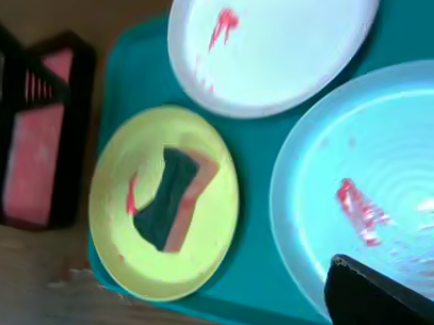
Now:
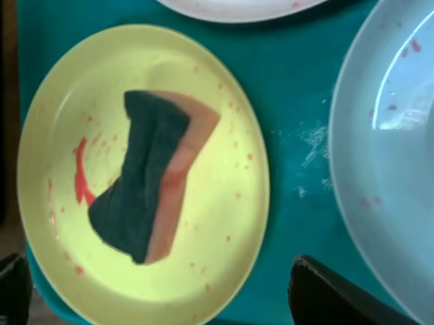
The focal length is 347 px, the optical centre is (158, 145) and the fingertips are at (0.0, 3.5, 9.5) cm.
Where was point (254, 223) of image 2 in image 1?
[229, 235]
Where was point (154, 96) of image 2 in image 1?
[179, 152]
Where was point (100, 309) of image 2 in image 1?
[131, 281]
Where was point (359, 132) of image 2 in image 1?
[291, 187]
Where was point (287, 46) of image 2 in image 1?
[260, 132]
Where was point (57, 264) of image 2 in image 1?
[108, 252]
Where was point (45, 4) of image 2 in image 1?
[122, 82]
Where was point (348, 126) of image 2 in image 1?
[283, 182]
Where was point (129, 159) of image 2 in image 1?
[161, 187]
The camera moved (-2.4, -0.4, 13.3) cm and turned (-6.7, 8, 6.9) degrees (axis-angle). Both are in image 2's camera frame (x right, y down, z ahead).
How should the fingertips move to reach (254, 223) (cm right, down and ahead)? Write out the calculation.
In image 1: (229, 235)
Lens distortion: small
Without the rotation = (229, 235) rotated by (6.7, -8, -6.9) degrees = (186, 186)
Shift in x = 186 − 254 = -68 px
Pixels from centre = 186 − 158 = 28 px
Depth = (focal length × move right − pixels from centre × move ahead) / shift = (347 × (-2.4) − 28 × 13.3) / (-68) = (-832.8 − 372.4) / (-68) = -1205.2 / (-68) = 17.7 cm
Right of the camera = (x − centre x) × depth / focal length = (254 − 158) × 17.7 / 347 = 4.9 cm
Down from the camera = (y − centre y) × depth / focal length = (223 − 145) × 17.7 / 347 = 4.0 cm
From the fingertips = (right, down, depth) − fingertips = (4.9, 4.0, 17.7) − (0.0, 3.5, 9.5) = (4.9, 0.5, 8.2) cm
Is that point where the fingertips would close? no
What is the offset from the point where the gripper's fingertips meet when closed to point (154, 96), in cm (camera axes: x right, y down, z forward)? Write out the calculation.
In image 1: (179, 152)
Lens distortion: small
Without the rotation = (179, 152) rotated by (6.7, -8, -6.9) degrees = (129, 112)
Shift in x = 129 − 154 = -25 px
Pixels from centre = 129 − 158 = -29 px
Depth = (focal length × move right − pixels from centre × move ahead) / shift = (347 × (-2.4) − (-29) × 13.3) / (-25) = (-832.8 − (-385.7)) / (-25) = -447.1 / (-25) = 17.9 cm
Right of the camera = (x − centre x) × depth / focal length = (154 − 158) × 17.9 / 347 = -0.2 cm
Down from the camera = (y − centre y) × depth / focal length = (96 − 145) × 17.9 / 347 = -2.5 cm
From the fingertips = (right, down, depth) − fingertips = (-0.2, -2.5, 17.9) − (0.0, 3.5, 9.5) = (-0.2, -6.0, 8.4) cm
Is that point where the fingertips would close? no
